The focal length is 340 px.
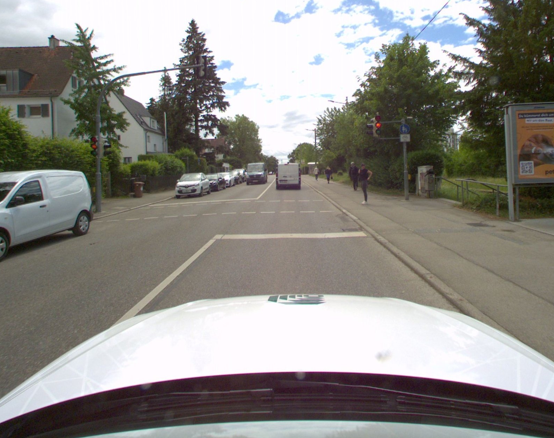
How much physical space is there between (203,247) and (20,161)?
30.8 feet

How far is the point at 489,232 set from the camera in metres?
7.27

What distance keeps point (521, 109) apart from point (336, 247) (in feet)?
19.9

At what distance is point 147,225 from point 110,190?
40.1ft

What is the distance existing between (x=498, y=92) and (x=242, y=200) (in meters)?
11.7

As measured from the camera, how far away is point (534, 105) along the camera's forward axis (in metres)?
7.92

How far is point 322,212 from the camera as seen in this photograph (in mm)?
11835

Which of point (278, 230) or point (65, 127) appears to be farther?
point (65, 127)

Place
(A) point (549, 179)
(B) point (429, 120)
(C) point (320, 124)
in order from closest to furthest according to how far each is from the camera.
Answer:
(A) point (549, 179)
(B) point (429, 120)
(C) point (320, 124)

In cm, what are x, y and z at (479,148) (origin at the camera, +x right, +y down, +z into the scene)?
(715, -244, 1144)

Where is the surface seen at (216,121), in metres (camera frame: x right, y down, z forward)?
(-9.47, -15.12, 52.04)

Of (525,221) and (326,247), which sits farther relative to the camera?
(525,221)

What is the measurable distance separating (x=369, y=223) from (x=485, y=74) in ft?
19.7

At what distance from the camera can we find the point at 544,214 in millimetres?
8788

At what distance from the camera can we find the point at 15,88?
23552 mm

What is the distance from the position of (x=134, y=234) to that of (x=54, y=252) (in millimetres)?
1918

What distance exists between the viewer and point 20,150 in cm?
1196

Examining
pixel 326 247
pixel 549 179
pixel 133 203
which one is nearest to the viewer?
pixel 326 247

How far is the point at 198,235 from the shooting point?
26.9ft

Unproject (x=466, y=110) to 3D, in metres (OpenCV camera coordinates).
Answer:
(6.30, -3.51, 10.61)

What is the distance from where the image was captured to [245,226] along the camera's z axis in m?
9.49

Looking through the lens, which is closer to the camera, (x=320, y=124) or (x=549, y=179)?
(x=549, y=179)

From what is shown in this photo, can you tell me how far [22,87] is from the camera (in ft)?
78.1
